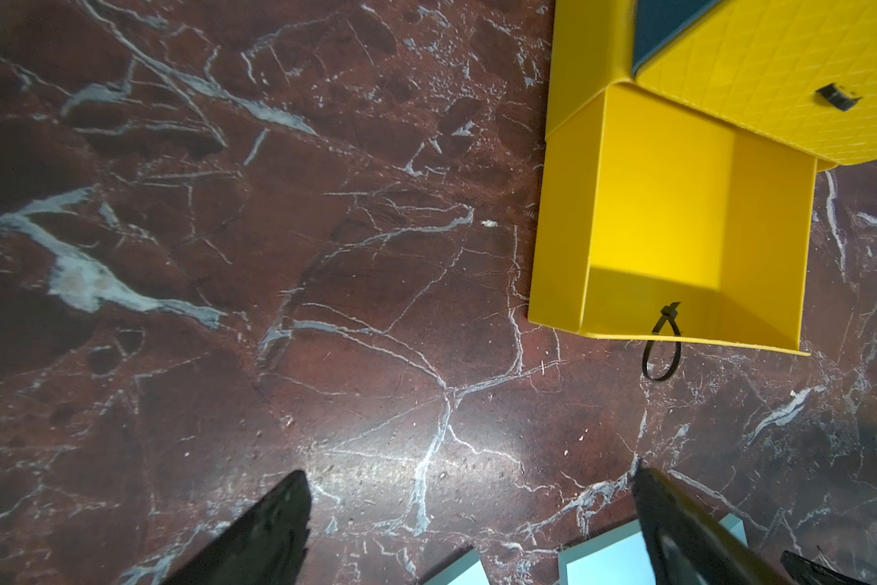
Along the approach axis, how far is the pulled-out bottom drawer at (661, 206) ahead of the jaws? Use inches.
7.9
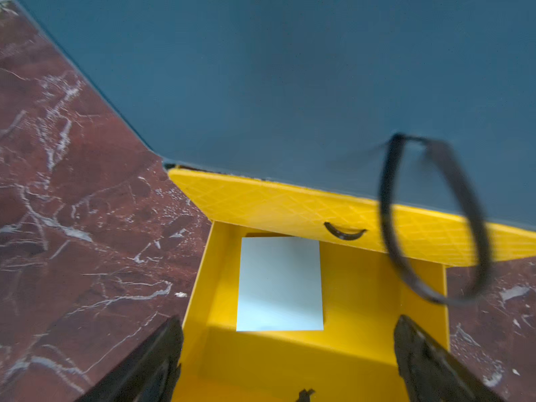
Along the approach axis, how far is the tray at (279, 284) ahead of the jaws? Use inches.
3.6
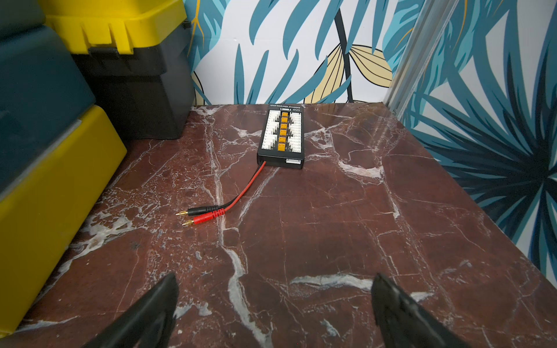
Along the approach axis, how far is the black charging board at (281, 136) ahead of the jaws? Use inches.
9.2
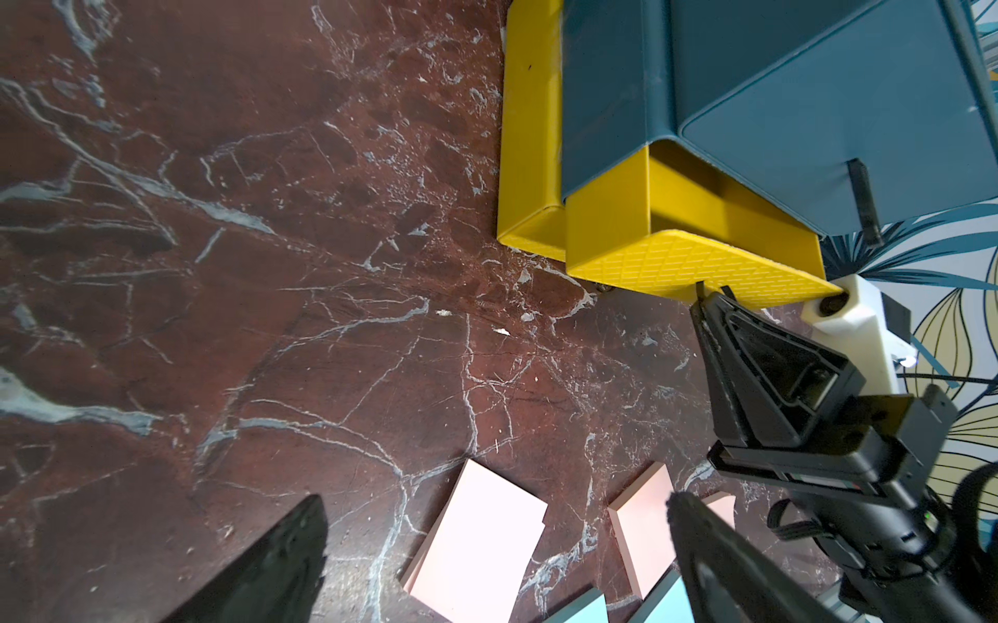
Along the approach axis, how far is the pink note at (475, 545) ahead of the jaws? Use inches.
3.1
